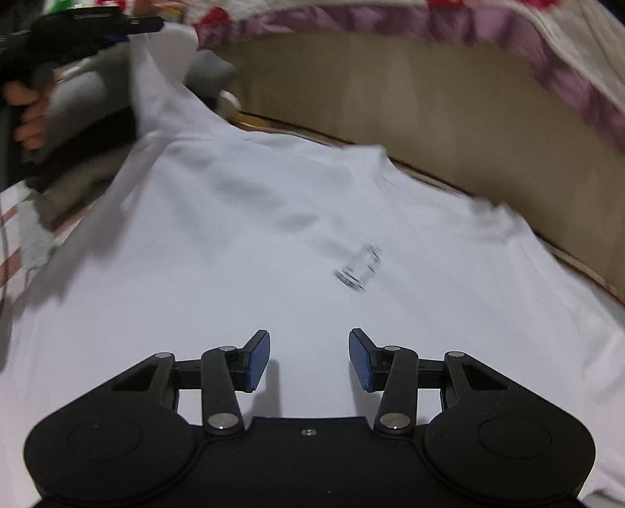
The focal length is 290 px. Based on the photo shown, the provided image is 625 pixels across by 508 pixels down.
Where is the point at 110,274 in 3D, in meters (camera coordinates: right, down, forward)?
(-0.193, 0.003, 0.240)

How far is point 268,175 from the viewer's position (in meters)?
0.308

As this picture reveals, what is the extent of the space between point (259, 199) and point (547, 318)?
0.296 meters

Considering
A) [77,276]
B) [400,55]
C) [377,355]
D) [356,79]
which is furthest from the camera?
[356,79]

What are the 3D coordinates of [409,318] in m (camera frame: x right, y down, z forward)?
(0.072, 0.033, 0.194)

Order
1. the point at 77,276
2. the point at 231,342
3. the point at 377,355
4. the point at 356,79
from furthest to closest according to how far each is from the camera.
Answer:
1. the point at 356,79
2. the point at 77,276
3. the point at 231,342
4. the point at 377,355

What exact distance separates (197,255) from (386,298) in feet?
0.551

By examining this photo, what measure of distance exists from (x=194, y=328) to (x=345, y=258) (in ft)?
0.422

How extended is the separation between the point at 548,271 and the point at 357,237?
209 millimetres

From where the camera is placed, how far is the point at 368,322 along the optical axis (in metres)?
0.197

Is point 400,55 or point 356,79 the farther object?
point 356,79

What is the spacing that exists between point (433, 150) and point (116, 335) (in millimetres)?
407

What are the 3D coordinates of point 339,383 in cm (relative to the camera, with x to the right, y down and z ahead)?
(2.1, 7.1, 17.5)

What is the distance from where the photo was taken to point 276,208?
0.888 feet

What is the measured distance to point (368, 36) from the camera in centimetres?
28.5

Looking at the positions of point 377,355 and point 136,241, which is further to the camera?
point 136,241

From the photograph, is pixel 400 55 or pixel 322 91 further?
pixel 322 91

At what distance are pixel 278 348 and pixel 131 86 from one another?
15.36 inches

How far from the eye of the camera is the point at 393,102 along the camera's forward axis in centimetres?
33.1

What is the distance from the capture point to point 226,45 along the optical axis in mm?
444

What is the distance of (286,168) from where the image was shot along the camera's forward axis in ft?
1.047

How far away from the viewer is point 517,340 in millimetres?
176

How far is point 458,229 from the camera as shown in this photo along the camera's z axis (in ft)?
0.902
